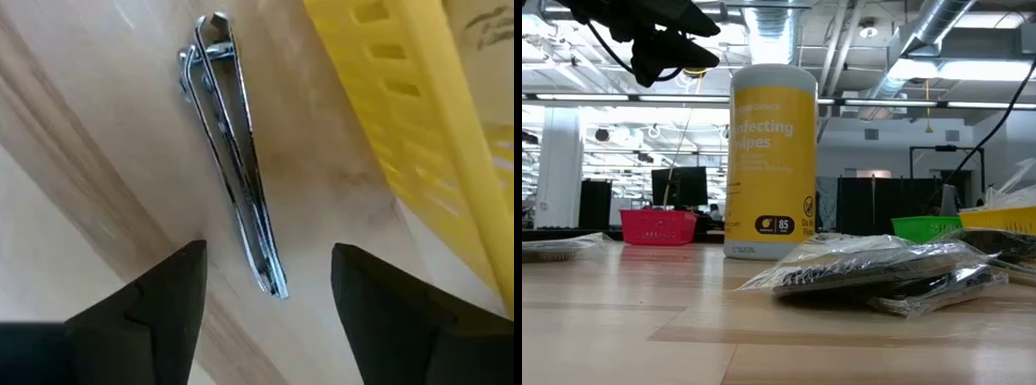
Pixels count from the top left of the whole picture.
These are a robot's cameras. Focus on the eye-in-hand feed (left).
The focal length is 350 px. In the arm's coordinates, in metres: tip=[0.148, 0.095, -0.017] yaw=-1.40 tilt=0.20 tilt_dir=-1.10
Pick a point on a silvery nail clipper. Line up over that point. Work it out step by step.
Silvery nail clipper: pixel (232, 150)
Going straight down, the gripper lands at: (269, 252)
Offset right in the picture ≈ -0.012 m
Offset up in the picture ≈ 0.032 m
Picture right, in the arm's axes = (cos(yaw), sin(yaw)) = (cos(-1.40), sin(-1.40)) = (0.170, -0.985)
Picture up, in the arm's axes = (-sin(yaw), cos(yaw)) = (0.985, 0.170)
Move = offset right × picture right + offset up × picture up = -0.012 × (0.170, -0.985) + 0.032 × (0.985, 0.170) = (0.029, 0.017) m
New position = tip + move = (0.148, 0.095) + (0.029, 0.017) = (0.177, 0.112) m
Length of the move = √(0.029² + 0.017²) = 0.034 m
Lined up before the move (within 0.02 m)? 0.034 ≥ 0.02, so no
